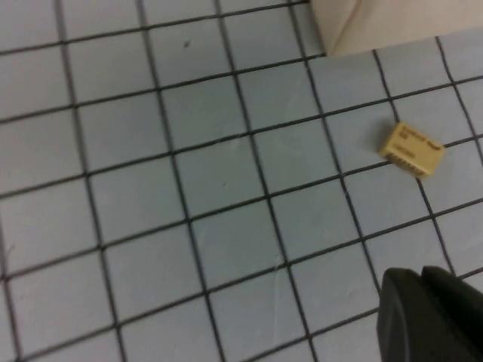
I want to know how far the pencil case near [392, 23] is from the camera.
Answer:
~29.3cm
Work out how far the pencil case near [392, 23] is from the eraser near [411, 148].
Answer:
~8.3cm
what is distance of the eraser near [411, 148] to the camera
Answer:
~31.1cm
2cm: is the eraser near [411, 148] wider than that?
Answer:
Yes
